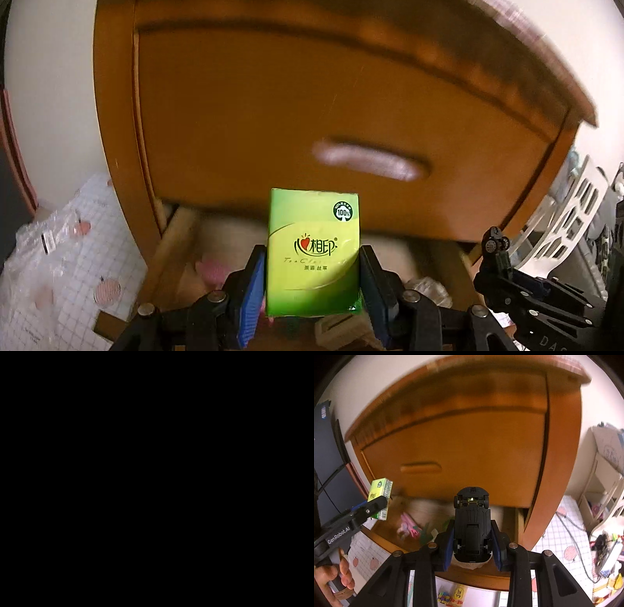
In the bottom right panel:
**Kindly provide the distance between the pack at <381, 487> and the black toy car at <471, 509>.
[A] 234 mm [B] 87 mm [C] 142 mm [D] 53 mm**
C

**Is the black toy car at <471, 509> located more distant from the camera compared to point <529, 463>?
[A] No [B] Yes**
A

**So how far away from us is point <478, 521> in this picture?
[A] 56 mm [B] 30 mm [C] 106 mm**
C

**What's the depth to the pack at <381, 487>?
[A] 143 mm [B] 94 mm [C] 219 mm**
A

**Find the depth of point <482, 444>.
[A] 21 mm [B] 39 mm [C] 137 mm [D] 74 mm**
C

**Tell me which of point <398, 429> and point <375, 462> sits nearer to the lens.
[A] point <375, 462> [B] point <398, 429>**
B

**how far away is point <375, 462> from point <529, 463>
[A] 165 mm [B] 317 mm**
B

